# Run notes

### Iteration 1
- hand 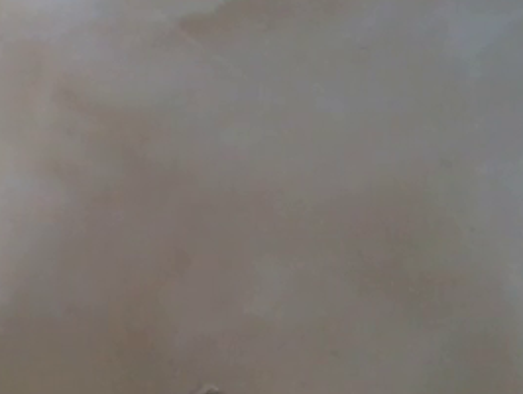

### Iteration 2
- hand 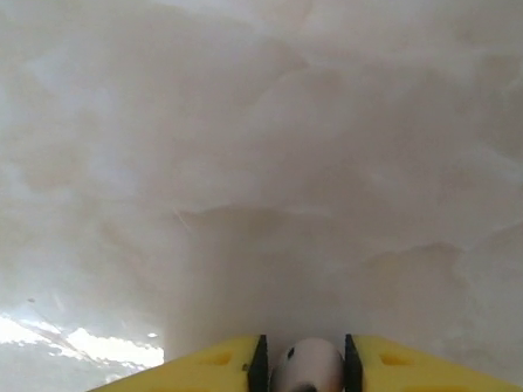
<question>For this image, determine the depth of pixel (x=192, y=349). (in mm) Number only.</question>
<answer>98</answer>
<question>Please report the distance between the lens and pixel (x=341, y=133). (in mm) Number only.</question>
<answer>89</answer>

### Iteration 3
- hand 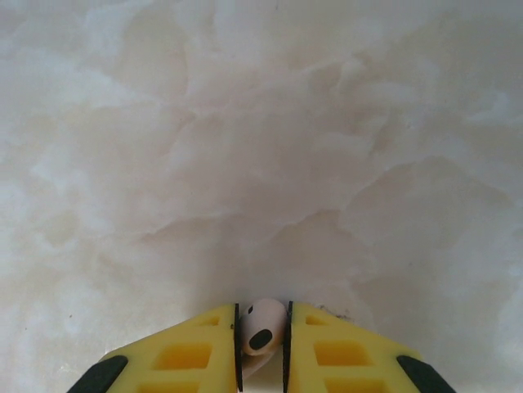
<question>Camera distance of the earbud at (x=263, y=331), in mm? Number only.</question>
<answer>85</answer>
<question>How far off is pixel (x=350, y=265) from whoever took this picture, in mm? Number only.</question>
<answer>92</answer>
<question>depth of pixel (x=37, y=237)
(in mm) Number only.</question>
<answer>97</answer>

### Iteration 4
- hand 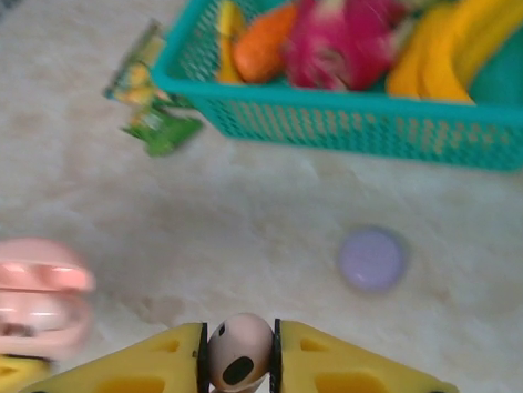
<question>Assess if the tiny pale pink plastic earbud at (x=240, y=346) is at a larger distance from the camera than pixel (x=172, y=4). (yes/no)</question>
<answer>no</answer>
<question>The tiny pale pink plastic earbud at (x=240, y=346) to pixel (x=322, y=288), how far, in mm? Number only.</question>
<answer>275</answer>
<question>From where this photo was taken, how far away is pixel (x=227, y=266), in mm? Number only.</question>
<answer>375</answer>
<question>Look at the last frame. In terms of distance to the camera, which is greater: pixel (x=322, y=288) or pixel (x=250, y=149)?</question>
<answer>pixel (x=250, y=149)</answer>
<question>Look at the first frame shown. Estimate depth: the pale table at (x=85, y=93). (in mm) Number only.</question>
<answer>87</answer>

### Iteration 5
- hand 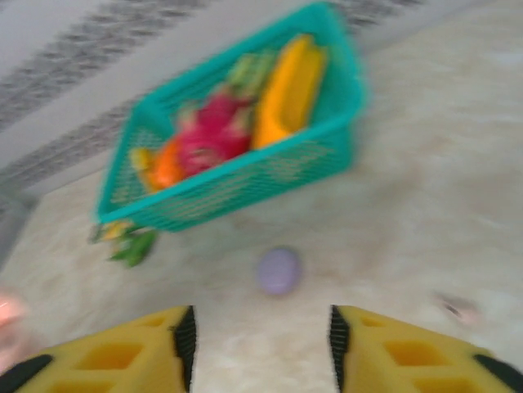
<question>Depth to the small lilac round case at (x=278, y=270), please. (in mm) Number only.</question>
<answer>329</answer>
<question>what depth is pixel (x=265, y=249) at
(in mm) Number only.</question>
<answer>378</answer>
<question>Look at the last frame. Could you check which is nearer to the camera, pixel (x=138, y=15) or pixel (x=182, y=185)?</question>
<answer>pixel (x=182, y=185)</answer>
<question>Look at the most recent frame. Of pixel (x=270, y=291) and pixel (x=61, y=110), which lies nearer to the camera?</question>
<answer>pixel (x=270, y=291)</answer>
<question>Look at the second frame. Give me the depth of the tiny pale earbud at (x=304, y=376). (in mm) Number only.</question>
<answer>85</answer>
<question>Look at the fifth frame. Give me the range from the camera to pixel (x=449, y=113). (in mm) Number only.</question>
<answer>360</answer>
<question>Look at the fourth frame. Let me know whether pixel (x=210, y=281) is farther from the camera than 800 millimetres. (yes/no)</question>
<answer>no</answer>
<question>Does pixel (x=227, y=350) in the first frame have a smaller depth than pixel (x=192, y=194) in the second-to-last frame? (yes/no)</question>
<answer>yes</answer>
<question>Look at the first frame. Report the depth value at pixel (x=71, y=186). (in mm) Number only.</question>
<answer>87</answer>
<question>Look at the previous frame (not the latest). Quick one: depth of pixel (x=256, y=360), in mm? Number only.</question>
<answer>86</answer>
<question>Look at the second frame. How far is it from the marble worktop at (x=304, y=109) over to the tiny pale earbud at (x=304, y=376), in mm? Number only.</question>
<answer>50</answer>
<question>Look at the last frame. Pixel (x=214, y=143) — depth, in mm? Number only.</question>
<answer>405</answer>
